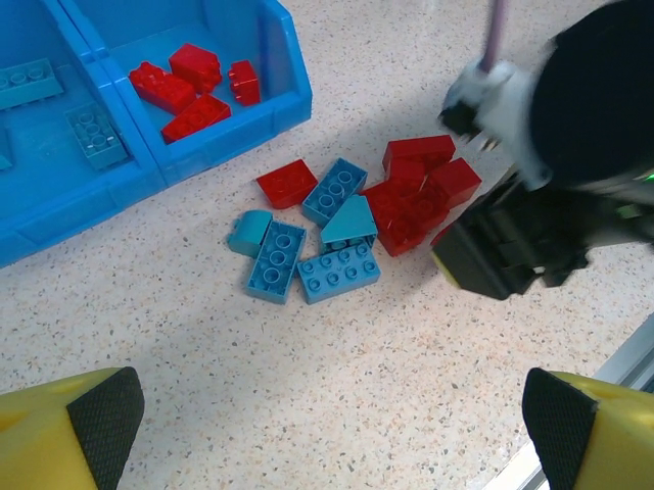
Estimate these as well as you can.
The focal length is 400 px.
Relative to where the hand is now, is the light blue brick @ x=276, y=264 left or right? left
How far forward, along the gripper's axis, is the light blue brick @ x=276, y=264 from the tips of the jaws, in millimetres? 212 millimetres
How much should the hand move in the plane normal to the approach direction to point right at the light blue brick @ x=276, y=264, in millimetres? 46 millimetres left, 89 millimetres down
